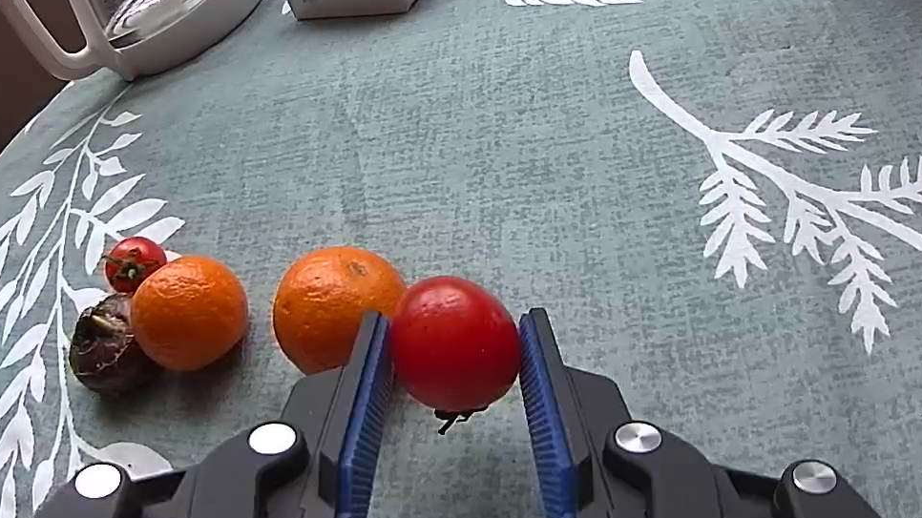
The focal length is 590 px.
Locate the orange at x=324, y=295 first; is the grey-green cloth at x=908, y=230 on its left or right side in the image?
Right.

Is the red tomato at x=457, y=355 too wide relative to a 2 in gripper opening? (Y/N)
N.

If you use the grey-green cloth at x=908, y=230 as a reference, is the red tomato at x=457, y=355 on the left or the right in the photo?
Left.

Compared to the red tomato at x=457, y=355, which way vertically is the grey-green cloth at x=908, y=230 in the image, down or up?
Up.

